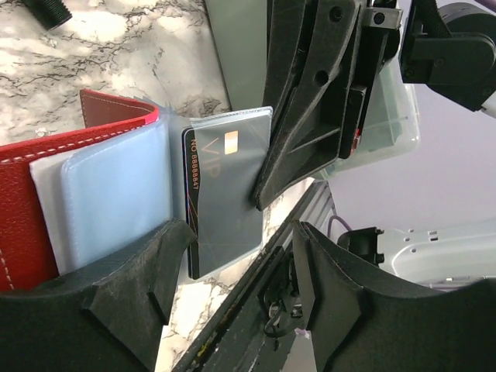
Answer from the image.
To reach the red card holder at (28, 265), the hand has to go left.
